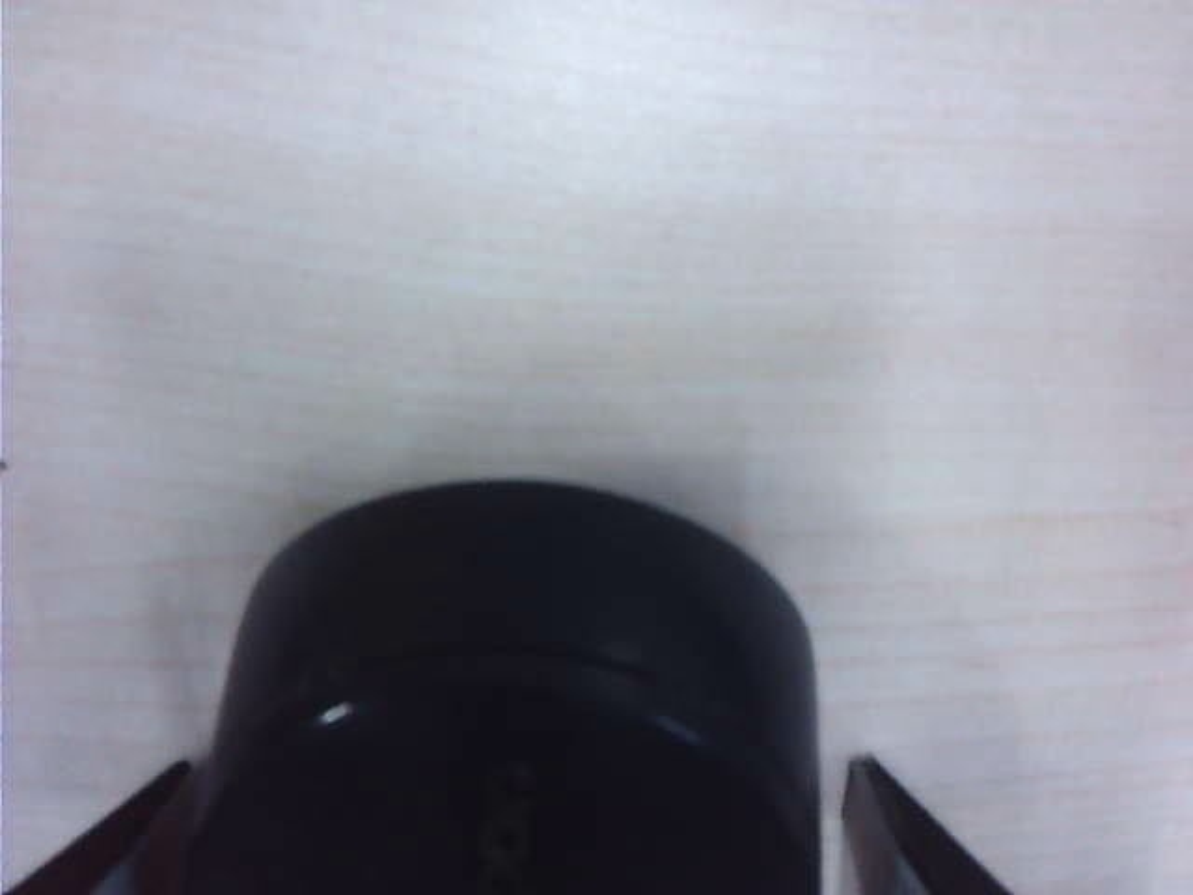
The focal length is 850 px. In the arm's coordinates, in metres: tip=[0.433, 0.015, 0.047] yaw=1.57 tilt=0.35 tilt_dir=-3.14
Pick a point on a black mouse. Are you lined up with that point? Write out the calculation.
Black mouse: at (522, 688)
Spot straight below the gripper: (537, 727)
Gap right in the image ≈ 0.002 m
Gap up in the image ≈ 0.022 m
Image right, in the arm's axes = (cos(yaw), sin(yaw)) = (cos(1.57), sin(1.57)) = (0.001, 1.000)
Image up, in the arm's axes = (-sin(yaw), cos(yaw)) = (-1.000, 0.001)
Move = gap right × image right + gap up × image up = 0.002 × (0.001, 1.000) + 0.022 × (-1.000, 0.001) = (-0.022, 0.002) m
Goal = tip + move = (0.433, 0.015) + (-0.022, 0.002) = (0.411, 0.017) m
Length of the move = √((-0.022)² + 0.002²) = 0.022 m
Lined up (within 0.02 m)? 0.022 ≥ 0.02, so no
